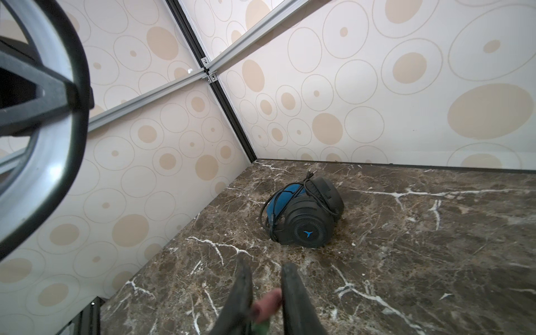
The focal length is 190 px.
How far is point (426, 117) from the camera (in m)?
0.42
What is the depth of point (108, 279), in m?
0.61
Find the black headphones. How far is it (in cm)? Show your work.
Position in the image: (308, 201)
Edges: (270, 237), (338, 193)
Apparent size = sqrt((338 - 270)^2 + (237 - 193)^2) = 81 px
Real size: about 17.3 cm
Distance = focal length * real size / apparent size = 190 * 17.3 / 81 = 40.6 cm
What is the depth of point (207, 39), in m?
0.71
